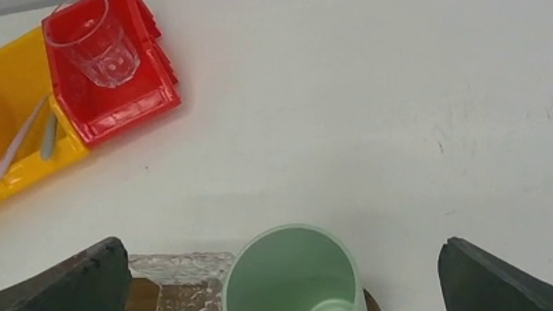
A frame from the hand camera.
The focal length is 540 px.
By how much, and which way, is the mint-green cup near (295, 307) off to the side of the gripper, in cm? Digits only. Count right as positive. +0.5
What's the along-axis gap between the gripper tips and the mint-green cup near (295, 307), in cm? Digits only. 11.2
